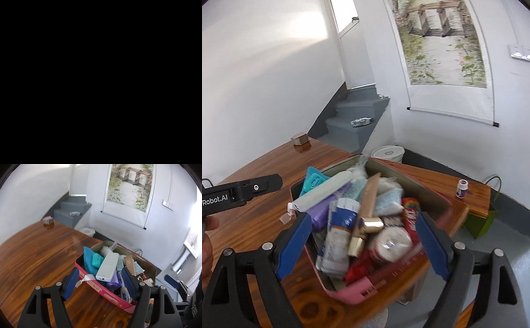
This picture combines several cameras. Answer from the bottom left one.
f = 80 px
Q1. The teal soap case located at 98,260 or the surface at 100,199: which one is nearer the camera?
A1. The teal soap case located at 98,260

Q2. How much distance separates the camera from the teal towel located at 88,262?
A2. About 21.9 centimeters

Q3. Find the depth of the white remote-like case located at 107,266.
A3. About 19.6 centimeters

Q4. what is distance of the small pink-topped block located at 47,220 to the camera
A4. About 50.4 centimeters

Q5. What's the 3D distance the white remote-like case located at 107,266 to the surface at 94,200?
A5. About 139.9 centimeters

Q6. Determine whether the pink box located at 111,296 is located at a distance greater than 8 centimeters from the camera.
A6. Yes

